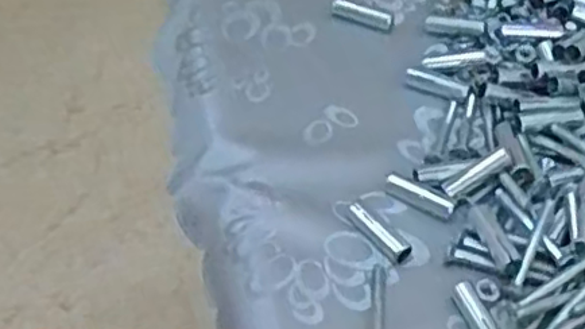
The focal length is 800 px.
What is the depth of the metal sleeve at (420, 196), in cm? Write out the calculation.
Endpoints: (386, 179), (453, 212)
Real size ≈ 4.0 cm
Size in the image = √((453 - 386)² + (212 - 179)²) = 75 px
Distance from the camera = focal length × real size / size in the image = 800 × 4.0 / 75 = 42.7 cm
